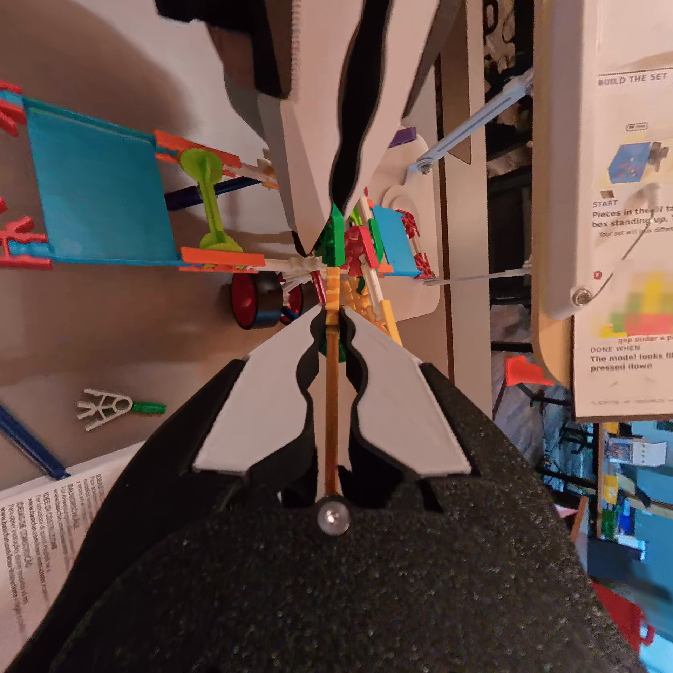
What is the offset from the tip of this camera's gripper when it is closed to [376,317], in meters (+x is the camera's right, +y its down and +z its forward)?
(0.019, 0.005, -0.014)

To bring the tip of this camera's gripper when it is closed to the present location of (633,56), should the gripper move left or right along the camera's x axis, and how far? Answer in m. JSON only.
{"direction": "right", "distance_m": 0.194}

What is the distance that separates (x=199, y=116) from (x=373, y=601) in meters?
0.258

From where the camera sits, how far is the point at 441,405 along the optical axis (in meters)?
0.079

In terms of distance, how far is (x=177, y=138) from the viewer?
0.393 feet

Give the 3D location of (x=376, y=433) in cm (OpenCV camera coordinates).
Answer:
(1.0, 2.5, 7.1)

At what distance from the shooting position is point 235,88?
111 millimetres

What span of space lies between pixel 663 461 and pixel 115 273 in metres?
5.171

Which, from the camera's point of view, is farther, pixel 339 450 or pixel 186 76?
pixel 339 450

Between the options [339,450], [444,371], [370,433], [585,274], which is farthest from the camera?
[444,371]

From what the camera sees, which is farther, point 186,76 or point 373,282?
point 186,76

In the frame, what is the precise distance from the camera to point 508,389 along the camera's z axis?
3.127 m

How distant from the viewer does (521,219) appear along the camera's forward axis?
119.4 centimetres

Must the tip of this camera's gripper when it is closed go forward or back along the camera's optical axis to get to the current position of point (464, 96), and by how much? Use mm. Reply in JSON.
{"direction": "forward", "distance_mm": 295}

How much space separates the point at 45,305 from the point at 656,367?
386 millimetres

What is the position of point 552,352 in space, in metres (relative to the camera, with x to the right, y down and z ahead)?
(0.162, 0.012, 0.212)

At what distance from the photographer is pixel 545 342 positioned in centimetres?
21.2

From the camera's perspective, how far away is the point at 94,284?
0.156m

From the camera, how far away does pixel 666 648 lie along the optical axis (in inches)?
157.24

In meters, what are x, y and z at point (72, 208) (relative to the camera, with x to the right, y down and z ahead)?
(-0.084, -0.041, 0.090)

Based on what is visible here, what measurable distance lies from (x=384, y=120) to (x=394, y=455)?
0.406 feet

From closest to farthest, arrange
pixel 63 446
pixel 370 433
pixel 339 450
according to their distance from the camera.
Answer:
1. pixel 370 433
2. pixel 63 446
3. pixel 339 450

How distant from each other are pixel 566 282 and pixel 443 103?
14.50 inches

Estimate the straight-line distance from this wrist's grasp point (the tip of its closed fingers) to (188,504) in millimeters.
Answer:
112

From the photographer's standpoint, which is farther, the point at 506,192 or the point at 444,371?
the point at 506,192

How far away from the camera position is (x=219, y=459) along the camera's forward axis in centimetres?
6.5

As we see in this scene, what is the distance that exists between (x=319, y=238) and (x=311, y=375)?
0.066 m
